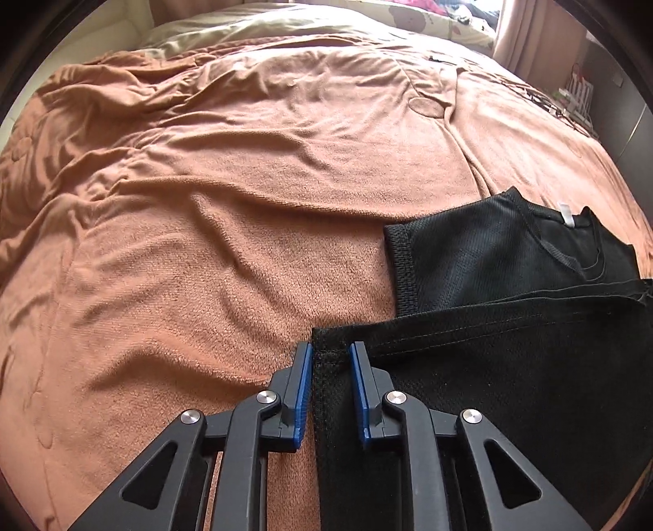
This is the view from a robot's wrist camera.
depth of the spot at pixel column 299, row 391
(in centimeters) I'd say 8.4cm.
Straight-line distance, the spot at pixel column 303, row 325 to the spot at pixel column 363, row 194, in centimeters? Around 9.8cm.
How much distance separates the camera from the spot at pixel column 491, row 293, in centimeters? It's about 12.4cm away.
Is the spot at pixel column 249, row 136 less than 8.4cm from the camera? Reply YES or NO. NO
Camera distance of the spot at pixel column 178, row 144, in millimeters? Somewhere near 206mm.
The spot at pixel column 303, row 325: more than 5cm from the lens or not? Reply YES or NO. YES
